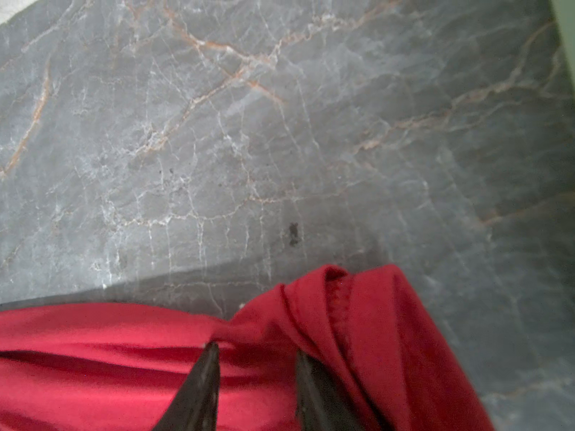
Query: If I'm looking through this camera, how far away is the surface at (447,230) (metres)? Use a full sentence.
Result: From the viewpoint of this photo, the surface at (447,230) is 0.091 m away.
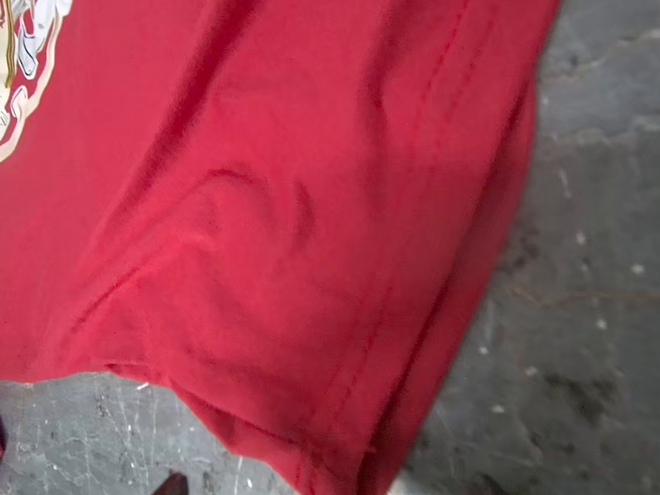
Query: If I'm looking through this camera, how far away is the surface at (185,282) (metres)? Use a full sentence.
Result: From the viewpoint of this photo, the surface at (185,282) is 0.142 m away.
